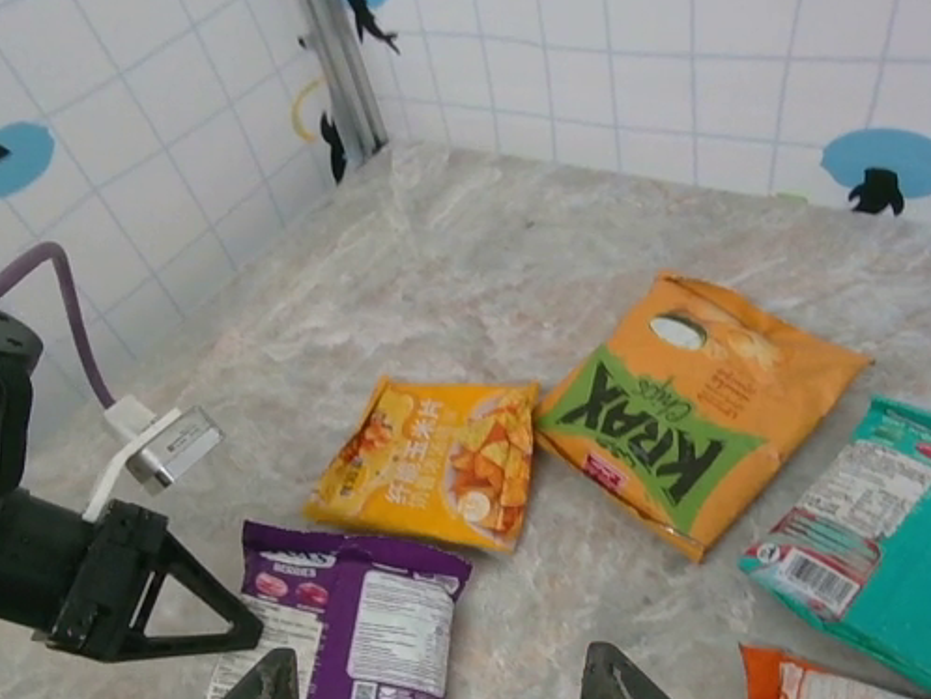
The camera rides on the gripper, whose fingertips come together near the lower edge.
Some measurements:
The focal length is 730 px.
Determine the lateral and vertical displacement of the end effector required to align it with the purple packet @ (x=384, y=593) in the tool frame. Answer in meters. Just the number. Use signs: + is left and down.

(+0.029, +0.201)

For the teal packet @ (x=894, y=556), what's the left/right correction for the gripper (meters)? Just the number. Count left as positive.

-0.232

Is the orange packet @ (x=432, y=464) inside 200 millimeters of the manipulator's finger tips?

No

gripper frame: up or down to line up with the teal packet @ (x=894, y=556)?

down

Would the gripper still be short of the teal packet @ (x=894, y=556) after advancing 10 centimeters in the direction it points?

Yes

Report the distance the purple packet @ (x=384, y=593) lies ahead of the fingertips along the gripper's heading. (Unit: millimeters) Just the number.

263

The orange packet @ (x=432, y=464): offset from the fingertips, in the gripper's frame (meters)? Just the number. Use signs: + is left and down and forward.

(+0.002, +0.175, +0.367)

